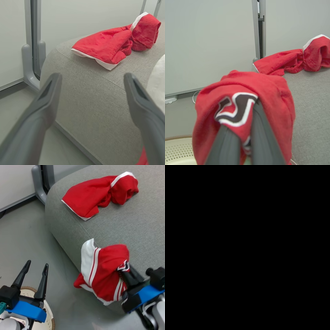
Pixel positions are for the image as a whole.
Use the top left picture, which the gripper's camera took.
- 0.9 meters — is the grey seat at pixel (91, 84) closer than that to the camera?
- yes
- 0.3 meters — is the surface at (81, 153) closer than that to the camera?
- no
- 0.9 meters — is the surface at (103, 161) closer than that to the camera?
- yes
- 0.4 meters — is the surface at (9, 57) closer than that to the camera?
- no
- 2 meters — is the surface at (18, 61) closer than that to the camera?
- yes
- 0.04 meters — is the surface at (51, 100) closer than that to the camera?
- no
